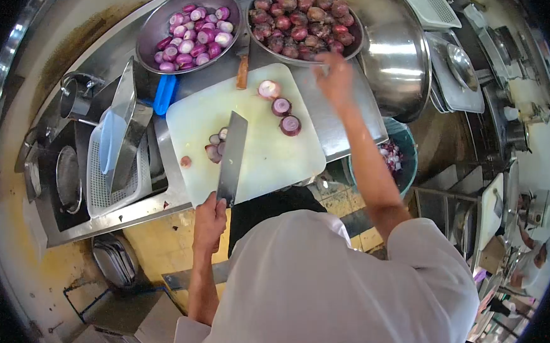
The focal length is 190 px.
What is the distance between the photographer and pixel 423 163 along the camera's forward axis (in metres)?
1.42

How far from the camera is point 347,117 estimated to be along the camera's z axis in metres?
0.34

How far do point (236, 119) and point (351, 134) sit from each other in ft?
0.85

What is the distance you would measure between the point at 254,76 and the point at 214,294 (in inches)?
22.08

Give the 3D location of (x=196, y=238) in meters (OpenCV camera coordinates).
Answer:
(-0.163, 0.140, 0.362)

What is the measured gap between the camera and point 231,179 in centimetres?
45.9

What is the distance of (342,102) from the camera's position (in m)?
0.33

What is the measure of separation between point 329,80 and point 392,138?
88.9 cm

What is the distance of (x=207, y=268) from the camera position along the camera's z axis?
351mm

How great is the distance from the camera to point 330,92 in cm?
34.1

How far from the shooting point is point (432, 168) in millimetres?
1342

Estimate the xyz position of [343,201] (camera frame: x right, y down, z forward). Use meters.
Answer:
(0.560, 0.248, 1.506)

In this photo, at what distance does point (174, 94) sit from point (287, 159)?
0.39m

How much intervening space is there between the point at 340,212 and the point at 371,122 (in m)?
1.07

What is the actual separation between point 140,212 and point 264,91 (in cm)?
57.3

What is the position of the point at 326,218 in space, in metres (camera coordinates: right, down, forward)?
(0.131, 0.121, 0.472)

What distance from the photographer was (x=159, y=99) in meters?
0.47

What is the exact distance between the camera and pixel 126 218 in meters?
0.55
